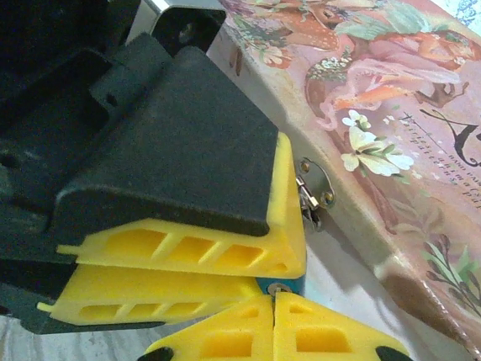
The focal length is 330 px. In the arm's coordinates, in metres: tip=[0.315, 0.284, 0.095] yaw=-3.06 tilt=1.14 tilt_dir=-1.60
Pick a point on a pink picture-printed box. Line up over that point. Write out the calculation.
Pink picture-printed box: at (417, 115)
Spot straight below the gripper: (273, 311)
Error right in the image ≈ 0.066 m
Error up in the image ≈ 0.088 m
Image right, in the arm's axes = (cos(yaw), sin(yaw)) = (cos(-3.06), sin(-3.06)) = (-0.997, -0.082)
Image up, in the arm's axes = (-sin(yaw), cos(yaw)) = (0.082, -0.997)
Move = error right · image right + error up · image up = 0.066 · (-0.997, -0.082) + 0.088 · (0.082, -0.997) = (-0.059, -0.093) m
Goal = tip + move = (0.315, 0.284) + (-0.059, -0.093) = (0.256, 0.191) m
Distance to move = √((-0.059)² + (-0.093)²) = 0.110 m
Lined up to begin with (within 0.02 m)? 0.110 ≥ 0.02, so no
